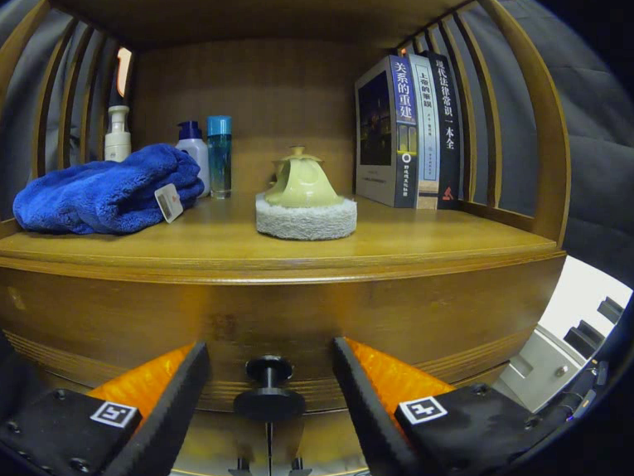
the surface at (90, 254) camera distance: 13.2 cm
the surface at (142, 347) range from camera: 13.1 cm
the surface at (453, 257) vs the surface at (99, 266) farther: the surface at (453, 257)
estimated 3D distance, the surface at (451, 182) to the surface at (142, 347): 39.8 cm
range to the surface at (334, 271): 14.8 cm
